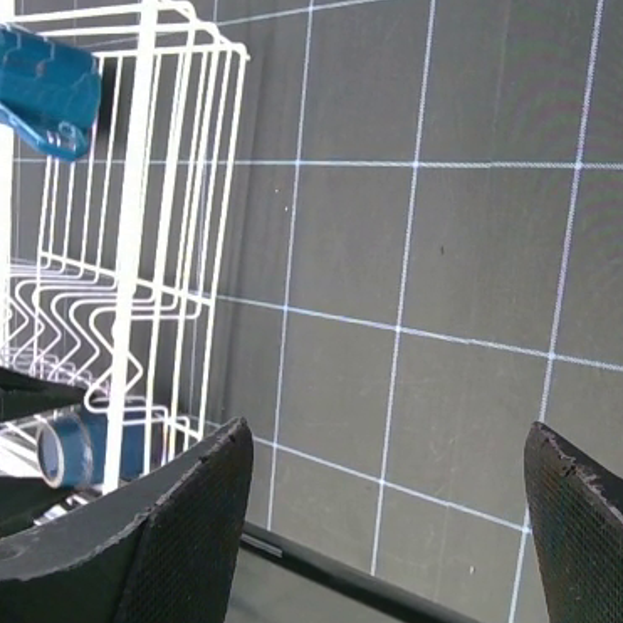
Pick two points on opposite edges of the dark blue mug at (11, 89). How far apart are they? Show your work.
Actual span ≈ 7.7 cm
Endpoints: (1, 121), (31, 34)
Apparent span = √((31 − 1)² + (121 − 34)²) = 92 px
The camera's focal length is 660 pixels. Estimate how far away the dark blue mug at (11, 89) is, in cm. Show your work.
Depth = focal length × actual span ÷ apparent span = 660 × 7.7 ÷ 92 = 55.2 cm
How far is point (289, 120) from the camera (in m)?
0.487
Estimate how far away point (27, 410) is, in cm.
45.3
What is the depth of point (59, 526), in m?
0.088
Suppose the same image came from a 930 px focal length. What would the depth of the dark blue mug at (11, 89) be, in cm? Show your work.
Depth = focal length × actual span ÷ apparent span = 930 × 7.7 ÷ 92 = 77.8 cm
